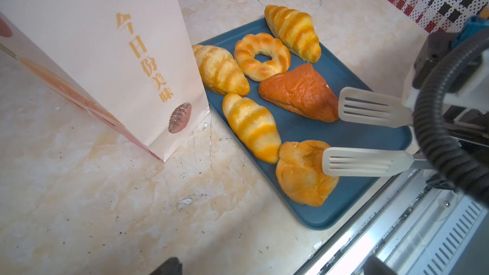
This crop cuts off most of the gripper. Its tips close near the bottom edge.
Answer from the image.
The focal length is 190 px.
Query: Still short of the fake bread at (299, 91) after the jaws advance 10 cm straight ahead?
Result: Yes
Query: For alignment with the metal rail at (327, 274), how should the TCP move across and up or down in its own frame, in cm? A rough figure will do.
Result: Right by 7 cm, down by 15 cm
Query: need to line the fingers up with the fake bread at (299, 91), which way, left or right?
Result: Right
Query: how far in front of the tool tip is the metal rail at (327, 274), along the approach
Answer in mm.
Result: About 96 mm
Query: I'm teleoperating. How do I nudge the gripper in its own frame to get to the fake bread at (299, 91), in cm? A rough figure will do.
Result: Right by 5 cm, up by 5 cm, forward by 25 cm
